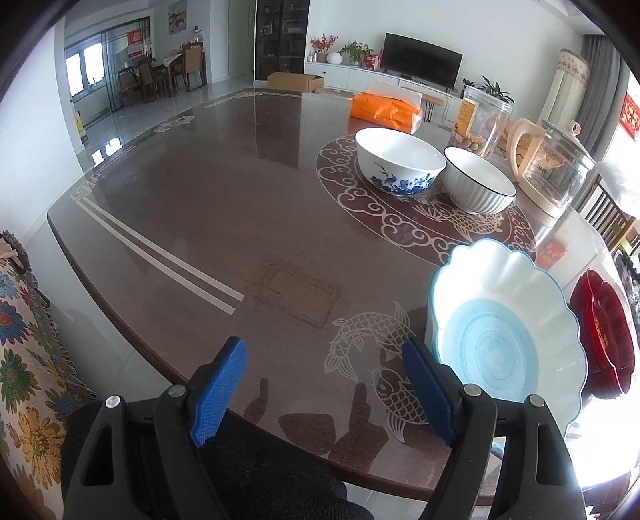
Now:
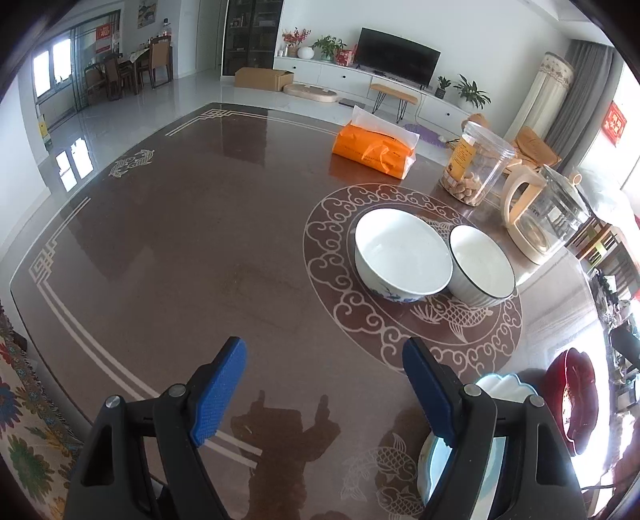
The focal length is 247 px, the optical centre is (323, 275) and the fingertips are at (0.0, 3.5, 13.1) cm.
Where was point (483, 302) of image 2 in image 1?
[484, 203]
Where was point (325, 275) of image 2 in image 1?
[331, 176]
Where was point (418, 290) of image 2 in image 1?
[410, 166]
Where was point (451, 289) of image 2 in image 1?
[452, 194]
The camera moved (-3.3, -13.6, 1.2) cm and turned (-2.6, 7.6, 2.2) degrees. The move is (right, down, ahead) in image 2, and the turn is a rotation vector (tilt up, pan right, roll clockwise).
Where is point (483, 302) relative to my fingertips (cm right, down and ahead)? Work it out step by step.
In image 1: (484, 203)
Lens distortion: too large to triangulate
Estimated depth ≈ 23.7 cm
Right of the camera ≈ 18.1 cm
Down from the camera ≈ 3.1 cm
From the fingertips = (right, down, depth) − fingertips = (18.1, 3.1, 23.7) − (0.0, 3.5, 13.1) = (18.1, -0.4, 10.6) cm
Between the fingers? no
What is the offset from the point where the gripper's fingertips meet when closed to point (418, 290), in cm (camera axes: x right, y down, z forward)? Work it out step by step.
In image 1: (410, 166)
Lens distortion: too large to triangulate
Estimated depth ≈ 23.4 cm
Right of the camera ≈ 9.5 cm
Down from the camera ≈ 1.5 cm
From the fingertips = (right, down, depth) − fingertips = (9.5, 1.5, 23.4) − (0.0, 3.5, 13.1) = (9.5, -2.0, 10.3) cm
Between the fingers? no
